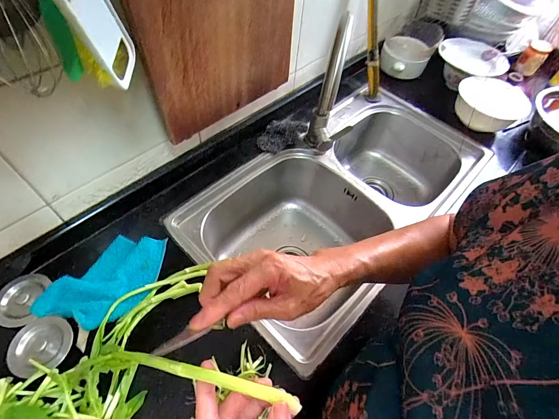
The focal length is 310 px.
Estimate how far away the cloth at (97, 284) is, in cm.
54.3
